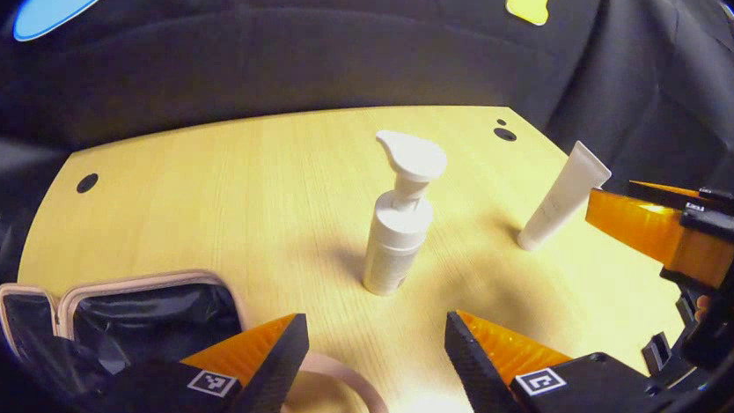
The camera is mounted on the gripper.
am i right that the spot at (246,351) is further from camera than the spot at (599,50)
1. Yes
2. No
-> 2
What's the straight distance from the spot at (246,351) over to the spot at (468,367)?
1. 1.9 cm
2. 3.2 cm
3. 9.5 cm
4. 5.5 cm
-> 3
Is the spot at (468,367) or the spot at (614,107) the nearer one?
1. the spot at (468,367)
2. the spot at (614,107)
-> 1
